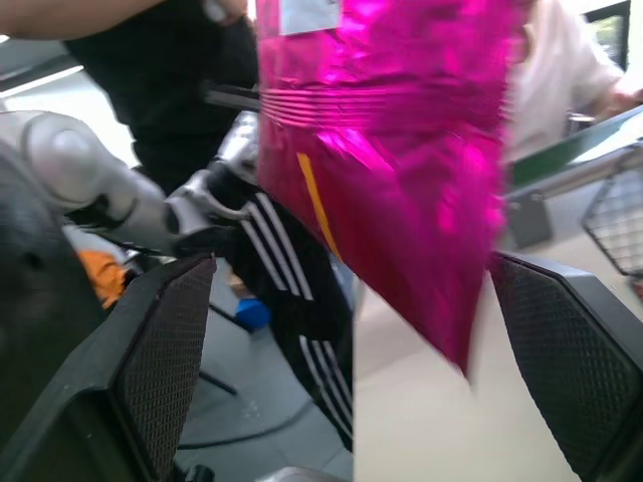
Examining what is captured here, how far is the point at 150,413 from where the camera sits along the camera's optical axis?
0.212ft

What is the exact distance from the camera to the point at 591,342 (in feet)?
0.214

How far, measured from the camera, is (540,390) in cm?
8.0

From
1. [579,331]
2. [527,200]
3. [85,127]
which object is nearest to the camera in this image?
[579,331]

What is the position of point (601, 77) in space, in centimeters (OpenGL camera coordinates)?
(62.5, 35.5, -86.8)

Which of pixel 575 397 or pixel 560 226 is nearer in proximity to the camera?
pixel 575 397

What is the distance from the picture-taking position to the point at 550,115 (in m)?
0.873

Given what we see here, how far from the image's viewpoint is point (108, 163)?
0.316 metres

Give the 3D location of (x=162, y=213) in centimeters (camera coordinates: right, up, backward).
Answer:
(-15.0, 2.5, -38.4)

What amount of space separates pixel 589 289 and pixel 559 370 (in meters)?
0.016

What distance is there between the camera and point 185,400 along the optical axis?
0.258 ft

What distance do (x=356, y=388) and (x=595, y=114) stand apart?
88.6 centimetres

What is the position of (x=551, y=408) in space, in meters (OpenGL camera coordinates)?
(0.046, -0.033, -0.077)

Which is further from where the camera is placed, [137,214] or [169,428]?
[137,214]

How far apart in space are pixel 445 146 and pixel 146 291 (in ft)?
0.221

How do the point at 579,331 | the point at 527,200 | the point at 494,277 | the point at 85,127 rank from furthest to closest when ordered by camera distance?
the point at 527,200 > the point at 85,127 > the point at 494,277 > the point at 579,331

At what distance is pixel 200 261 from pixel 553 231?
0.454 meters

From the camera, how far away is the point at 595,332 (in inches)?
2.53

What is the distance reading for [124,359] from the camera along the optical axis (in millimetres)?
59

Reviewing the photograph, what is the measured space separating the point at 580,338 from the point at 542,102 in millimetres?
961

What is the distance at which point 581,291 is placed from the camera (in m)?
0.071

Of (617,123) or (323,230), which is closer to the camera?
(323,230)
